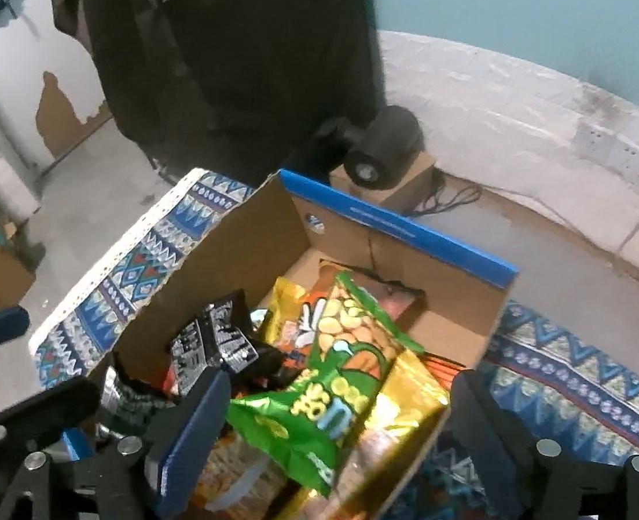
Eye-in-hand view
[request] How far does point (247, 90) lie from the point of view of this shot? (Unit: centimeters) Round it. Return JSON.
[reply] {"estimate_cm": 60}
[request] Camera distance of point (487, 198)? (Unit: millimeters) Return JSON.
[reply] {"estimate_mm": 877}
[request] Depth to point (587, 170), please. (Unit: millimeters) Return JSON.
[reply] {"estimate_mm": 602}
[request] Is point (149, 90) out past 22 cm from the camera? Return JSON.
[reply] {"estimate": true}
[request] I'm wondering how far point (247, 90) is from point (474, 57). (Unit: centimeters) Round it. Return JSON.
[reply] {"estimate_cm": 47}
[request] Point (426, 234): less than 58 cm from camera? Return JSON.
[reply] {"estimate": true}
